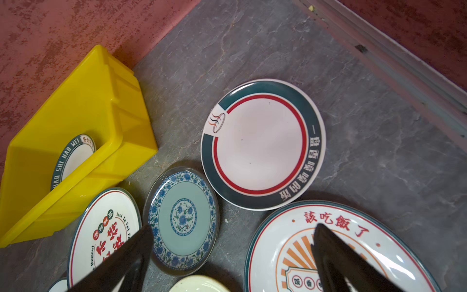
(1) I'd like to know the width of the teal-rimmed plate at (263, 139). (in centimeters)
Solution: Around 18.2 cm.
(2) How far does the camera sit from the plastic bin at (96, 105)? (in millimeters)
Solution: Around 427 mm.
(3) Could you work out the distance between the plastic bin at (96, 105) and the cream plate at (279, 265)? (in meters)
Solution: Around 0.522 m.
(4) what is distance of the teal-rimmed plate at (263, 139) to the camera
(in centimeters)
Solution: Around 25.1 cm.
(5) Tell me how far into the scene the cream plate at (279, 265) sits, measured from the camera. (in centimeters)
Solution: Around 20.1 cm.
